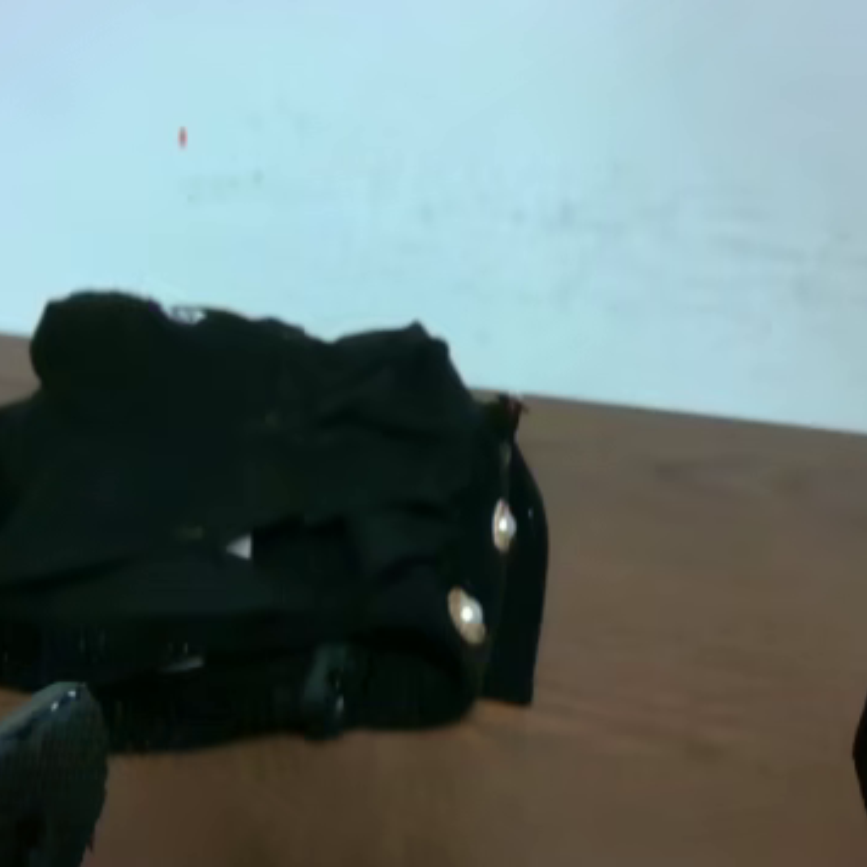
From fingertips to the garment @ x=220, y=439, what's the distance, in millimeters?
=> Approx. 296 mm
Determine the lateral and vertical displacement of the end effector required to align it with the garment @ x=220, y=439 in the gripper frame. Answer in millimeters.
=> Left by 114 mm / down by 89 mm
